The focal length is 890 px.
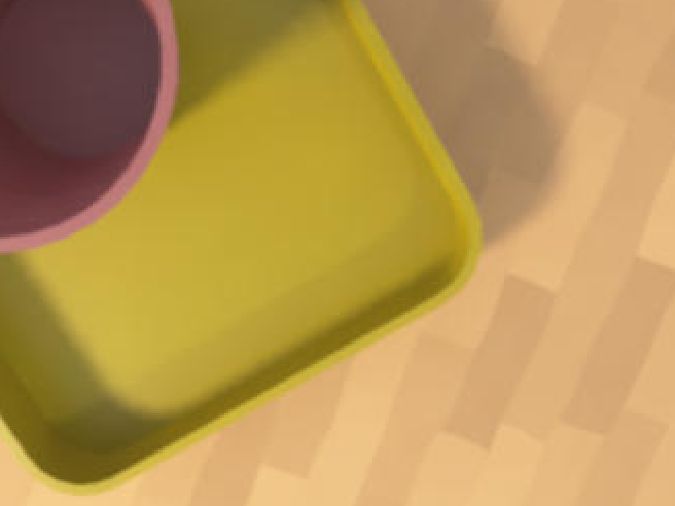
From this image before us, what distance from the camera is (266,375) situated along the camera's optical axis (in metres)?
0.256

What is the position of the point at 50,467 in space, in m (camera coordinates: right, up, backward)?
(-0.082, -0.061, -0.247)

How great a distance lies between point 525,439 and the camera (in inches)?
10.66

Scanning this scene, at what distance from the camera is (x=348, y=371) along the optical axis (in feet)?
0.874

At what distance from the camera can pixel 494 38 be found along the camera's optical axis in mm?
250

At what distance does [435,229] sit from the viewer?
10.09 inches

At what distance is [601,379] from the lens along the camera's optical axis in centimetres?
26.8

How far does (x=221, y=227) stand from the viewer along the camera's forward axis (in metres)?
0.255

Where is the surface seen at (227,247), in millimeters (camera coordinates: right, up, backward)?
(-32, 1, -256)

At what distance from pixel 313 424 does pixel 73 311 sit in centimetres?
8.0

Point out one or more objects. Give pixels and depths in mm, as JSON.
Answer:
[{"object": "tray", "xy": [241, 179], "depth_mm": 253}]

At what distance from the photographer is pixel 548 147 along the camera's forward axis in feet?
0.839
